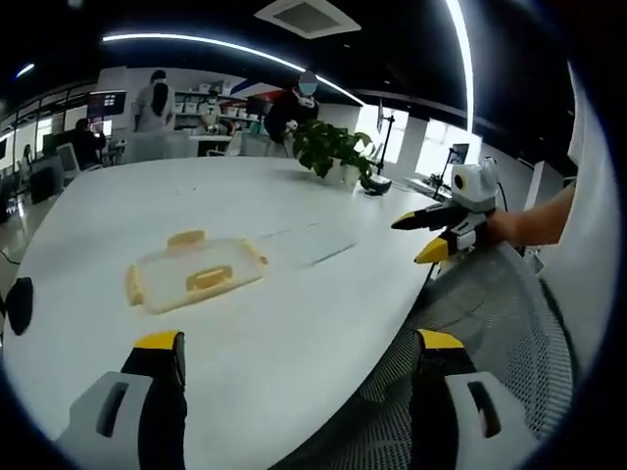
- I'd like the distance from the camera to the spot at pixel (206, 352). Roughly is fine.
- It's 16 centimetres away.
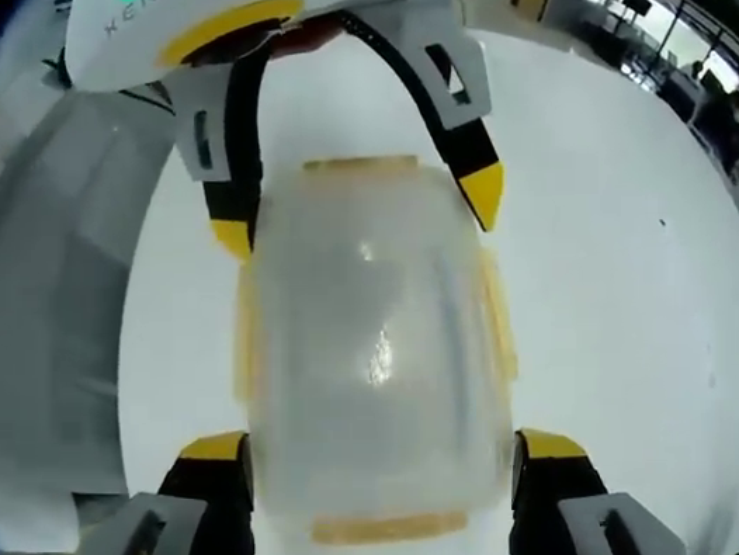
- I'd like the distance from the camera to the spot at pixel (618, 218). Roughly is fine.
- It's 23 centimetres away.
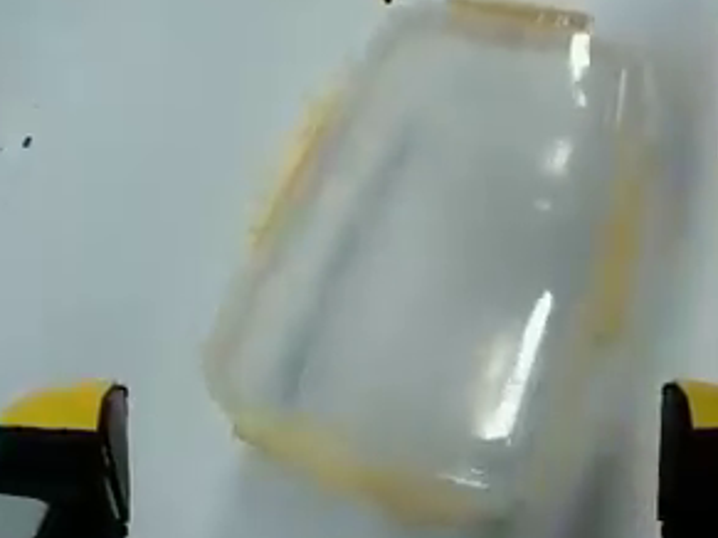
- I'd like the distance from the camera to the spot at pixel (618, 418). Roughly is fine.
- It's 18 centimetres away.
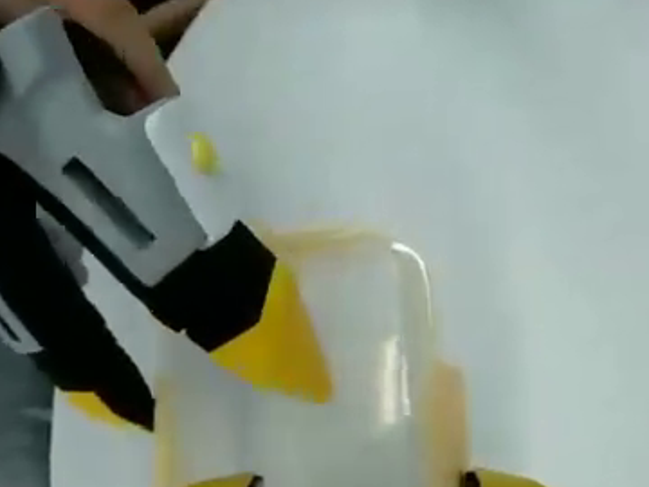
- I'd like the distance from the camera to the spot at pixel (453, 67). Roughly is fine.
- It's 30 centimetres away.
